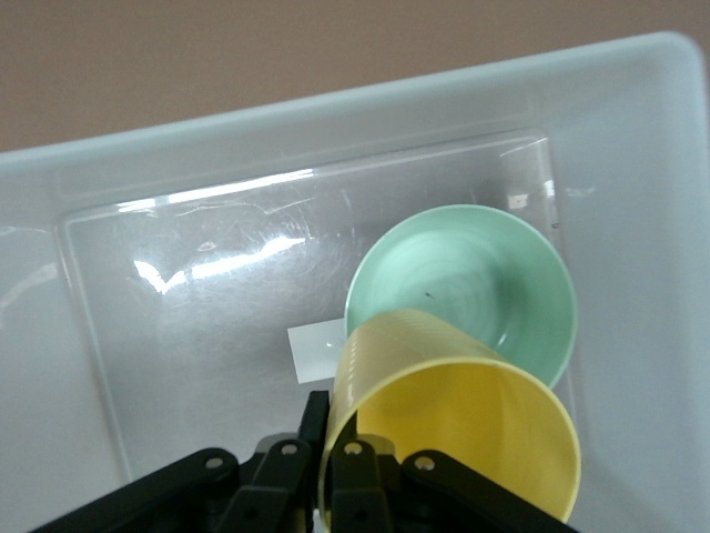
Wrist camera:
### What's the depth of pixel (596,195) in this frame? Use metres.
Along the camera's viewing axis, pixel (596,195) is 0.227 m out.

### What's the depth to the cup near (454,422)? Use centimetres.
From the viewpoint of this photo, the cup near (454,422) is 19.6 cm away.

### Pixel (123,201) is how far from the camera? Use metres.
Pixel (123,201) has a depth from the camera of 0.252 m.

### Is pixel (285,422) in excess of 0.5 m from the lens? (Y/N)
N

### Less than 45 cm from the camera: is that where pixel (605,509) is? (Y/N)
Y

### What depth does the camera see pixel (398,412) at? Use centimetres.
Seen from the camera, pixel (398,412) lies at a depth of 21.2 cm.

